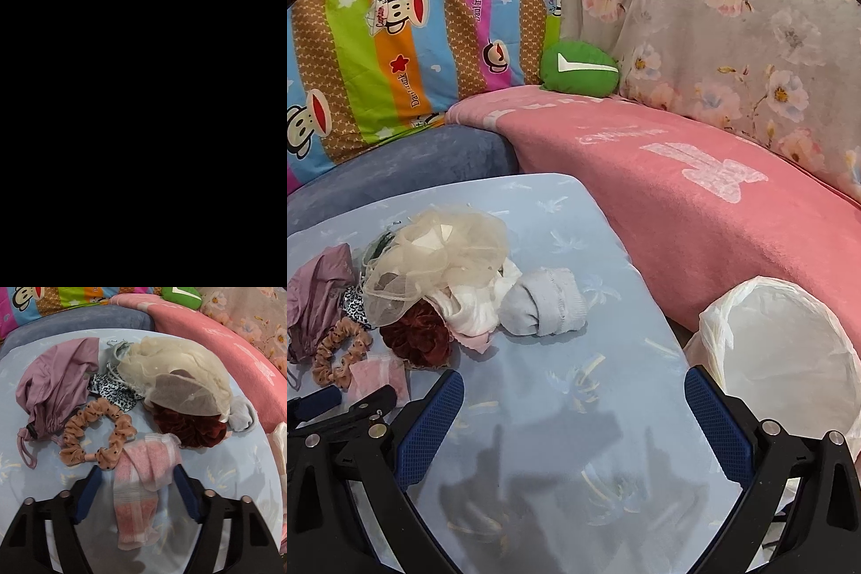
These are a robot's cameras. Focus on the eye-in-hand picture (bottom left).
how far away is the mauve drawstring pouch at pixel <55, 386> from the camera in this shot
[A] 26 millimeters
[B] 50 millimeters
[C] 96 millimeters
[C] 96 millimeters
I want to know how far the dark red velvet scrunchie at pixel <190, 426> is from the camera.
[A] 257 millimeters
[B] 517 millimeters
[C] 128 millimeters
[C] 128 millimeters
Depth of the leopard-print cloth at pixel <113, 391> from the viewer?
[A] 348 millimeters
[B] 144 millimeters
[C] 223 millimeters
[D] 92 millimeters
[B] 144 millimeters
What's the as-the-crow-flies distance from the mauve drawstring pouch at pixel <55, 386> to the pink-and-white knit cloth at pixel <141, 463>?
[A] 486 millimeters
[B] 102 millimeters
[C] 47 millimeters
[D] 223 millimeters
[B] 102 millimeters
